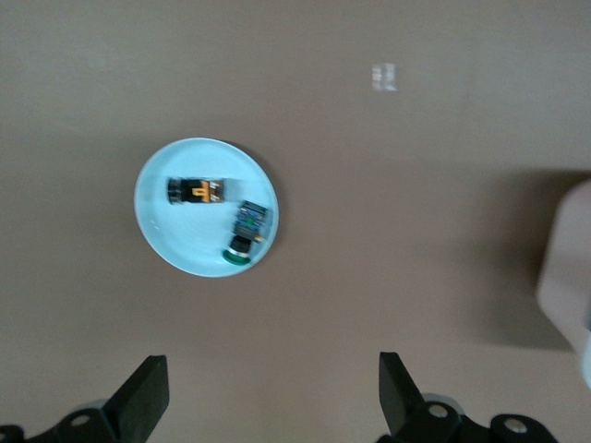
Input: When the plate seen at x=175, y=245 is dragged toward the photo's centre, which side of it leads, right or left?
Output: Right
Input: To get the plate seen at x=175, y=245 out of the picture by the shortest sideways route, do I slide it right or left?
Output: Left
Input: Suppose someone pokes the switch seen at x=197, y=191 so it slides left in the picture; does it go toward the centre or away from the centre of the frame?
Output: Away from the centre
